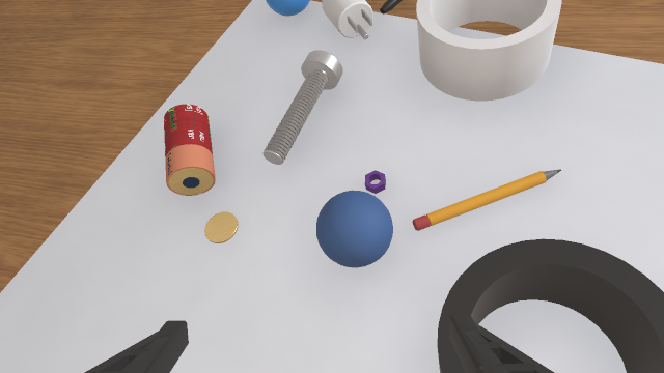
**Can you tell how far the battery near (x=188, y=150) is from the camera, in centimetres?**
33.1 cm

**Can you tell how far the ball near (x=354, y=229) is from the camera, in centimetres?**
26.0 cm

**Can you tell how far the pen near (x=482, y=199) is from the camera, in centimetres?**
29.2 cm

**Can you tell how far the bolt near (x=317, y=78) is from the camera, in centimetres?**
35.9 cm

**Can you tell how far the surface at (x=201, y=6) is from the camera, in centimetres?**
48.2 cm

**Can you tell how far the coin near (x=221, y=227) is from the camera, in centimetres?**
32.7 cm

